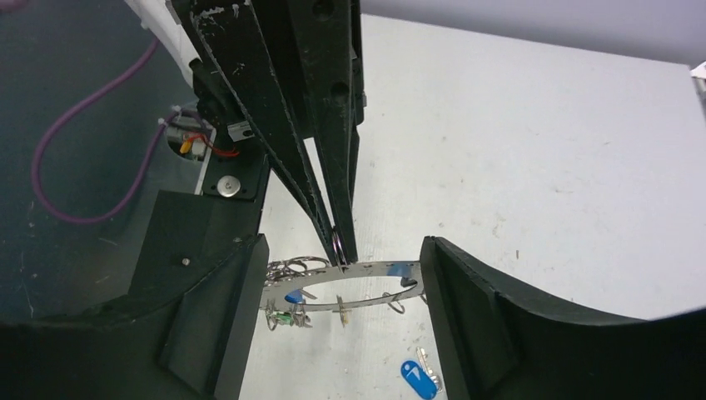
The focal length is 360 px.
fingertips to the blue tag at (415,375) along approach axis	2.9 cm
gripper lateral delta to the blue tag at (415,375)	right: 7.9 cm
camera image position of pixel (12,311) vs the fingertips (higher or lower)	lower
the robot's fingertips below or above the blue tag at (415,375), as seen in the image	above
